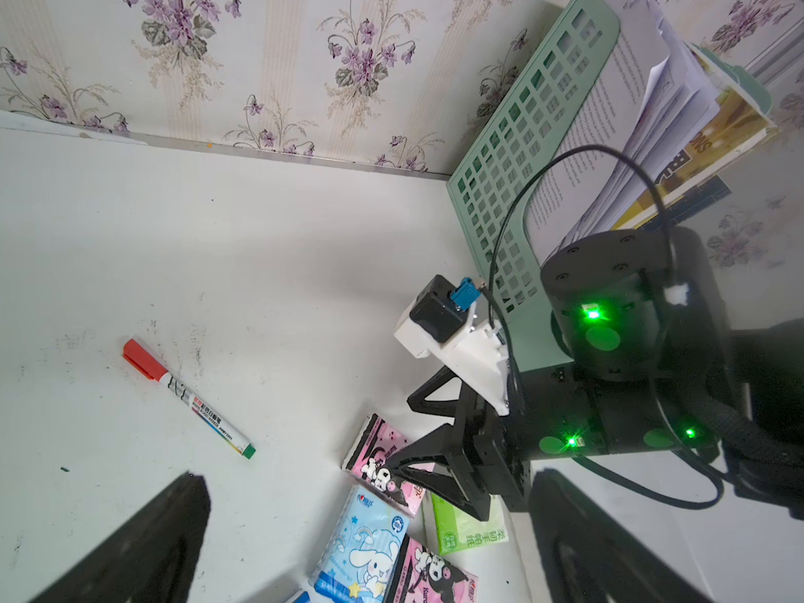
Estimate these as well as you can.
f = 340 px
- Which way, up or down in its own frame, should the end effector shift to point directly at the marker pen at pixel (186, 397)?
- Down
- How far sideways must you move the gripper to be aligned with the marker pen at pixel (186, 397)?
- Left 159 mm
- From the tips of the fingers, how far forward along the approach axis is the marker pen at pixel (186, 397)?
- 164 mm
